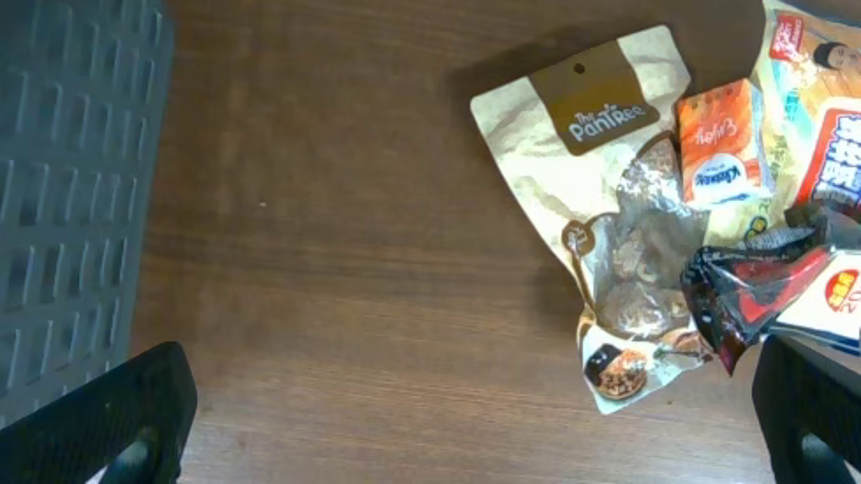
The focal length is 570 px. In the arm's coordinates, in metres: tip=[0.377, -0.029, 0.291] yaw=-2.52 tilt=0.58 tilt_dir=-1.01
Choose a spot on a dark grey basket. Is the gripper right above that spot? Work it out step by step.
Dark grey basket: at (41, 20)
Going straight down, the gripper lands at: (458, 271)
Offset right in the image ≈ -0.188 m
Offset up in the image ≈ 0.117 m
Image right, in the arm's axes = (cos(yaw), sin(yaw)) = (cos(-2.52), sin(-2.52)) = (-0.813, -0.582)
Image up, in the arm's axes = (-sin(yaw), cos(yaw)) = (0.582, -0.813)
Move = offset right × image right + offset up × image up = -0.188 × (-0.813, -0.582) + 0.117 × (0.582, -0.813) = (0.221, 0.014) m
New position = tip + move = (0.377, -0.029) + (0.221, 0.014) = (0.598, -0.015) m
Length of the move = √(0.221² + 0.014²) = 0.221 m
Lined up (within 0.02 m)? 0.221 ≥ 0.02, so no
